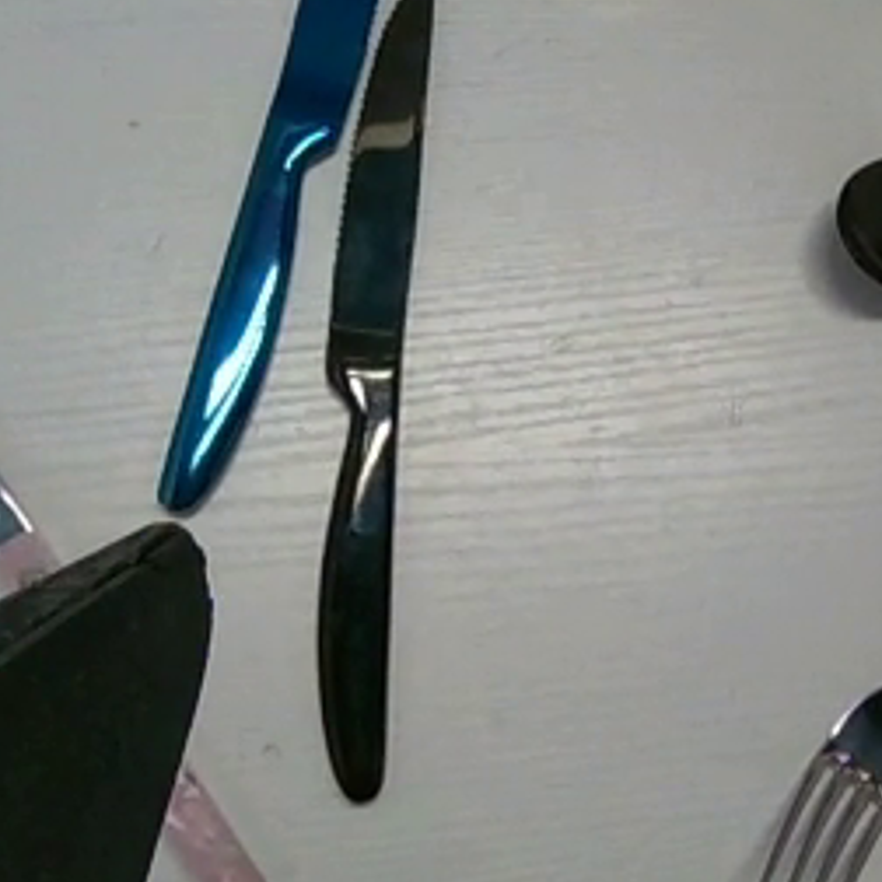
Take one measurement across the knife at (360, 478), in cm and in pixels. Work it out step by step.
Real size ≈ 20.0 cm
Edge pixels: (340, 784), (392, 12)
Size in pixels = √((392 − 340)² + (784 − 12)²) = 774 px
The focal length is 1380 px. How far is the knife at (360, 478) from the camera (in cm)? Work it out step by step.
Depth = focal length × real size / size in pixels = 1380 × 20.0 / 774 = 35.7 cm
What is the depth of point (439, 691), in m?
0.34
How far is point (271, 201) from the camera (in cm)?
35.1
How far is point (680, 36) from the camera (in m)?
0.38
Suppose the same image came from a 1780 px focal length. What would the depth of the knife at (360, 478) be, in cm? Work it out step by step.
Depth = focal length × real size / size in pixels = 1780 × 20.0 / 774 = 46.0 cm
